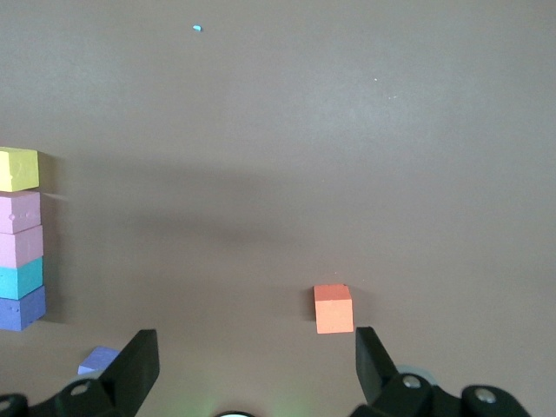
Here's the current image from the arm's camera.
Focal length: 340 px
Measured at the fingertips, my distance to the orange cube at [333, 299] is 16.2 inches.
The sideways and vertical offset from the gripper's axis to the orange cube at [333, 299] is 4.0 inches right and 5.2 inches down.
